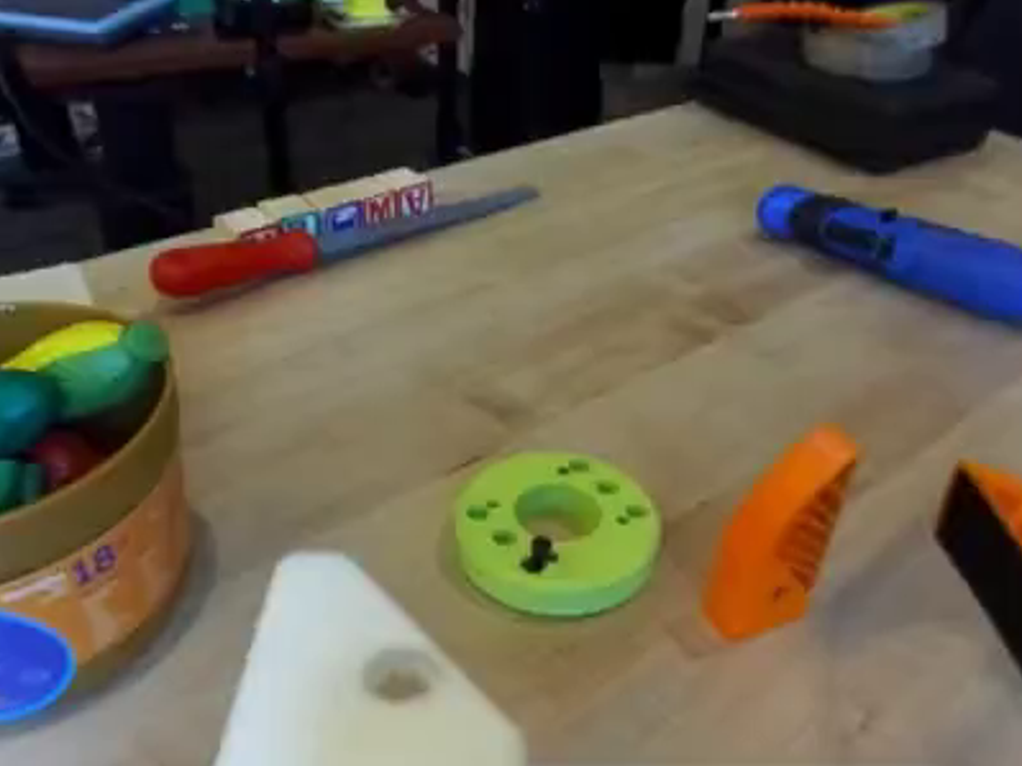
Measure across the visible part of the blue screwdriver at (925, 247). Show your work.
Actual size ≈ 4.2 cm
Endpoints: (912, 287), (933, 224)
Size in the image = √((933 - 912)² + (287 - 224)²) = 66 px
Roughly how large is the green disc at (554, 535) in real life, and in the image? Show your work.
Actual size ≈ 8.5 cm
Endpoints: (457, 535), (659, 535)
Size in the image = 659 - 457 = 202 px
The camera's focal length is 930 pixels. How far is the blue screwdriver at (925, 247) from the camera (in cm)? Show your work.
Distance = focal length · actual size / size in the image = 930 · 4.2 / 66 = 59.2 cm
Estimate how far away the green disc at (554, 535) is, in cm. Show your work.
Distance = focal length · actual size / size in the image = 930 · 8.5 / 202 = 39.1 cm
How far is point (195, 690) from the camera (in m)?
0.341
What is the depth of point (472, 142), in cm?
284.9
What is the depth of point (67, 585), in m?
0.295
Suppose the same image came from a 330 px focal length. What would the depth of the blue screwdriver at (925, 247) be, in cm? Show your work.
Distance = focal length · actual size / size in the image = 330 · 4.2 / 66 = 21.0 cm
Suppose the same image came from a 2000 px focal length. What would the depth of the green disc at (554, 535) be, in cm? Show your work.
Distance = focal length · actual size / size in the image = 2000 · 8.5 / 202 = 84.2 cm
